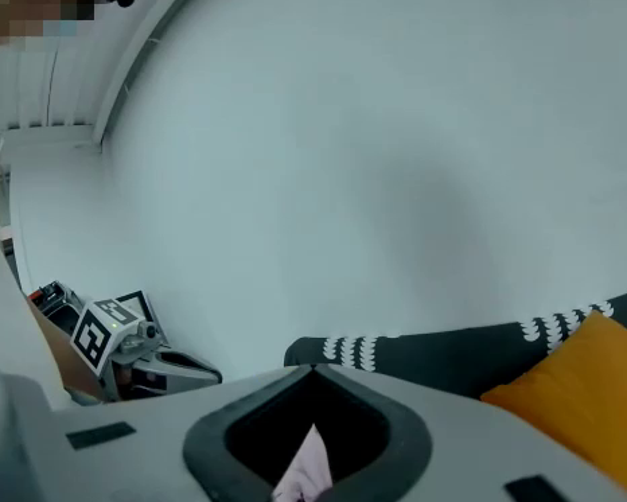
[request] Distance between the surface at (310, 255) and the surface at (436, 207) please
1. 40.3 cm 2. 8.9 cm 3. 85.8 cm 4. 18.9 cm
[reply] 1
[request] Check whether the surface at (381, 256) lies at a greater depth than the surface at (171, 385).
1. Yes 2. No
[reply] 1
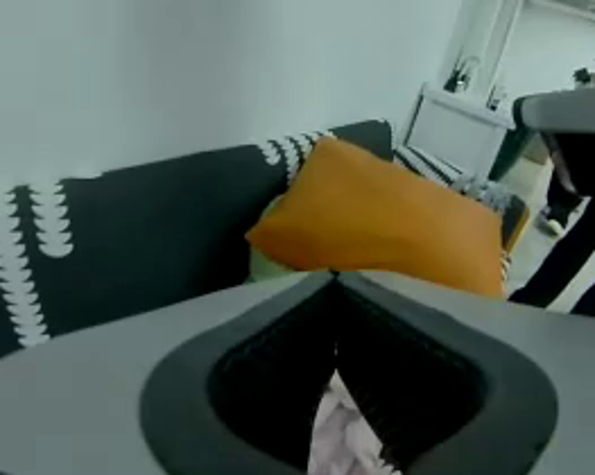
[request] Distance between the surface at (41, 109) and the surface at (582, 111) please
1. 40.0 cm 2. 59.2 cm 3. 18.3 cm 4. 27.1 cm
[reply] 2
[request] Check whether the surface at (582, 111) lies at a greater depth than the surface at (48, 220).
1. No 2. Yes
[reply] 1
